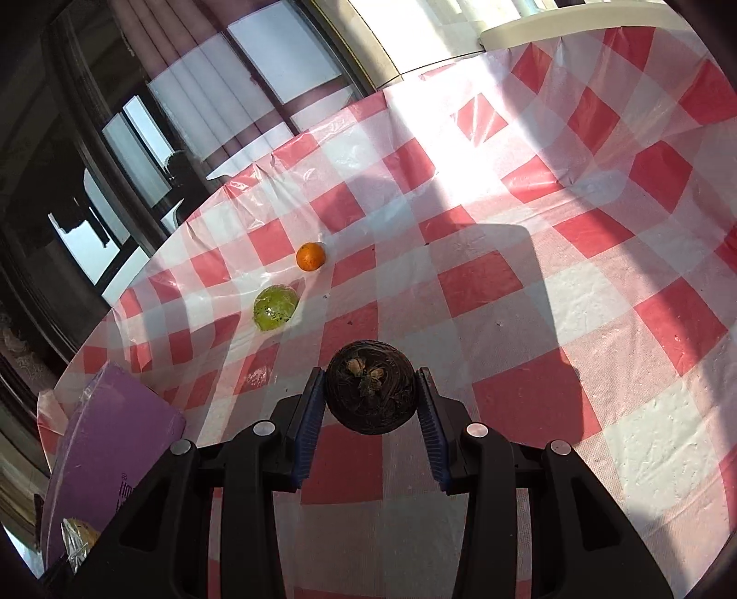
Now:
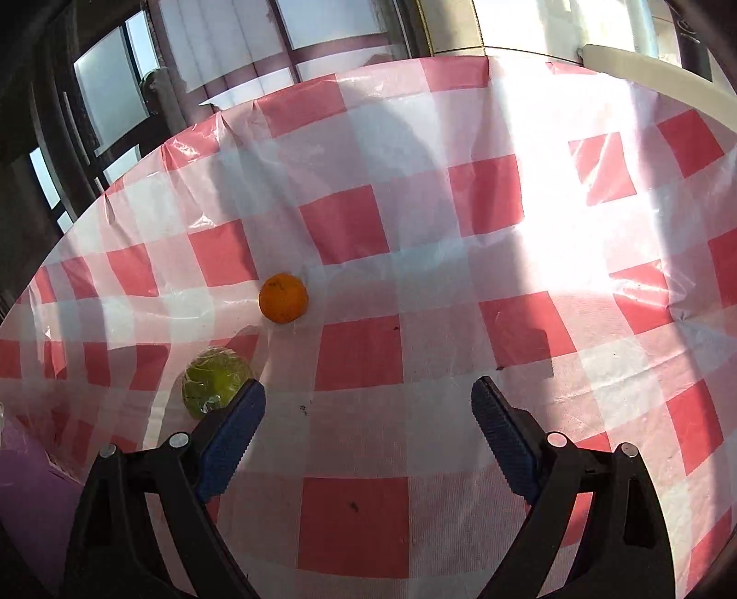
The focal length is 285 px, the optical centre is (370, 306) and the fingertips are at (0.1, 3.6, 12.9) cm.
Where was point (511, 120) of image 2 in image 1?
[406, 120]
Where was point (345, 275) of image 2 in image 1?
[344, 235]
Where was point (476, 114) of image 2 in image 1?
[387, 124]
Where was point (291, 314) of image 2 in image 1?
[317, 264]
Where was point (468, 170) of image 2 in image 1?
[394, 156]
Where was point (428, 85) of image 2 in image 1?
[356, 119]
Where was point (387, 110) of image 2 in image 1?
[340, 140]
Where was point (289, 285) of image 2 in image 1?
[313, 248]
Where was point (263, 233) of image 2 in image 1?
[292, 223]
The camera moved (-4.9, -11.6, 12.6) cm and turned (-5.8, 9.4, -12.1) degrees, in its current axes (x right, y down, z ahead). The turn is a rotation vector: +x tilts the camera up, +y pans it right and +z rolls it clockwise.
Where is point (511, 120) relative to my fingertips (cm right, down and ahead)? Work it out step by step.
Match in image 1: (406, 120)
Lens distortion: too large to triangulate
Depth by eye ≈ 14.9 cm
Right of the camera ≈ 9.9 cm
Down from the camera ≈ -13.0 cm
Offset = (right, down, depth) - fingertips = (9.9, -13.0, 14.9) - (0.1, 3.6, 12.9) = (9.8, -16.6, 2.0) cm
If I closed now, would that point be between the fingertips? no
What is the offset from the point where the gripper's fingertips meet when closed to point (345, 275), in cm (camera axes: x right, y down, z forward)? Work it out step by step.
Match in image 1: (344, 235)
Lens distortion: small
With the camera's turn undone = (344, 235) rotated by (5.8, -9.4, 12.1) degrees = (314, 192)
Parallax in y = 192 - 275 = -83 px
Pixels from centre = 192 - 306 = -114 px
Depth = (focal length * move down - pixels from centre * move ahead) / parallax = (285 * (-11.6) - (-114) * 12.6) / (-83) = (-3306 - (-1436.4)) / (-83) = -1869.6 / (-83) = 22.5 cm
Right of the camera = (x - centre x) * depth / focal length = (345 - 370) * 22.5 / 285 = -2.0 cm
Down from the camera = (y - centre y) * depth / focal length = (275 - 306) * 22.5 / 285 = -2.4 cm
Offset = (right, down, depth) - fingertips = (-2.0, -2.4, 22.5) - (0.1, 3.6, 12.9) = (-2.1, -6.0, 9.6) cm
If I closed now, would that point be between the fingertips? no
